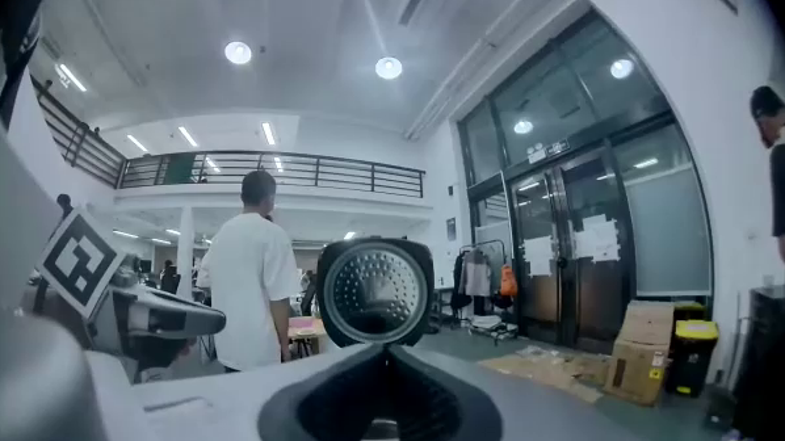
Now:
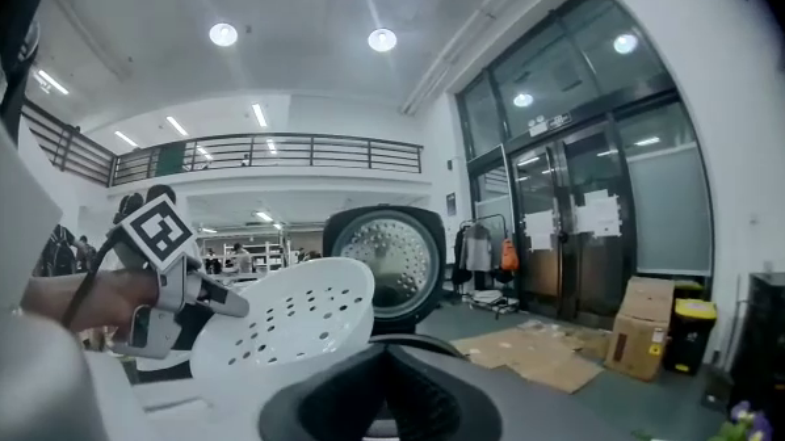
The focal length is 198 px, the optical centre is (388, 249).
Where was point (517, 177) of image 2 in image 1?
[517, 203]
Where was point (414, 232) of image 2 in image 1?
[403, 264]
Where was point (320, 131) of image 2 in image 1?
[326, 153]
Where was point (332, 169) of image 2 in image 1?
[336, 191]
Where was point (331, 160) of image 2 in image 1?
[335, 182]
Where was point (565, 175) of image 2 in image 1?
[563, 200]
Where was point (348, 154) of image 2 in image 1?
[352, 176]
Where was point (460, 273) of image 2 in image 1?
[459, 298]
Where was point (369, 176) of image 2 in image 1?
[372, 199]
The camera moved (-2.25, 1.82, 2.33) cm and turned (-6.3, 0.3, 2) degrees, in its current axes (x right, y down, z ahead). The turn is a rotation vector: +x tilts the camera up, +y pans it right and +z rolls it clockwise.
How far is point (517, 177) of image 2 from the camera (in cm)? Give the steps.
In image 1: (517, 203)
Lens distortion: too large to triangulate
Estimated depth ≈ 273.5 cm
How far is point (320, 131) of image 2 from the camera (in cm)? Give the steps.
In image 1: (326, 153)
Lens distortion: too large to triangulate
Estimated depth ≈ 393.2 cm
